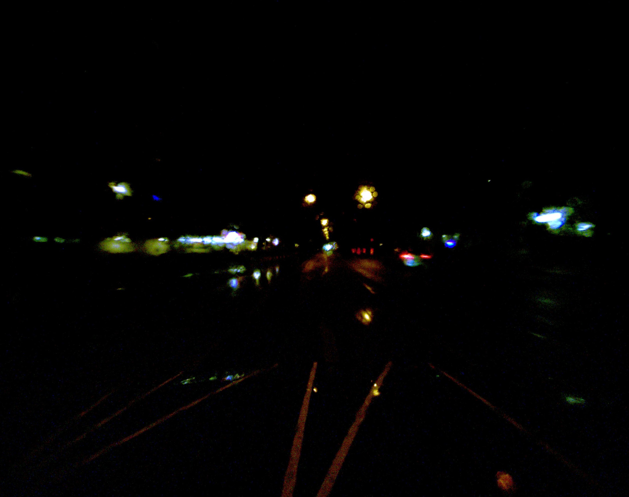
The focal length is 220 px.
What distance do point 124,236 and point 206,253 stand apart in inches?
355

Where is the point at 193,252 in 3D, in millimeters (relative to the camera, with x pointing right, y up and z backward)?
(-18985, -676, -35247)

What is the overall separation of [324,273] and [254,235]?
24103mm

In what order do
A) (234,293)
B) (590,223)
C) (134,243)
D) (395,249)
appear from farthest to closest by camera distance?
(395,249), (590,223), (134,243), (234,293)

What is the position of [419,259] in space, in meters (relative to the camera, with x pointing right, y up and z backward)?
(6.82, -0.73, -14.21)

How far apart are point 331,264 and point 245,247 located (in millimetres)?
18510

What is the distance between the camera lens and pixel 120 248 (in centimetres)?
2778

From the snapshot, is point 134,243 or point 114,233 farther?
point 134,243

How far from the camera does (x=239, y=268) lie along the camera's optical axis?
1849 centimetres

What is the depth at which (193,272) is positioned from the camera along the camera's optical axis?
17061 mm

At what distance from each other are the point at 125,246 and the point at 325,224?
148 ft

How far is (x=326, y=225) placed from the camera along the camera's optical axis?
63.6 m

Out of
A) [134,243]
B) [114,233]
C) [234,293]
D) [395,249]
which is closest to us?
[234,293]

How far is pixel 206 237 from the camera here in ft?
111

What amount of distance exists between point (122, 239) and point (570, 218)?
62.1 meters

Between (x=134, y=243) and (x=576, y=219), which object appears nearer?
(x=134, y=243)

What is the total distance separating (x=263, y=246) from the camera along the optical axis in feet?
109

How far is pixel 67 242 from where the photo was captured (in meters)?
23.8

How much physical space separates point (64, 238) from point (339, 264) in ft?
95.9

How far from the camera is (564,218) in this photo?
32501 millimetres

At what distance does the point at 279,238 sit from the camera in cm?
3957

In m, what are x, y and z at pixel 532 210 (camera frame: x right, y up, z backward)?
(33.73, 5.80, -33.97)
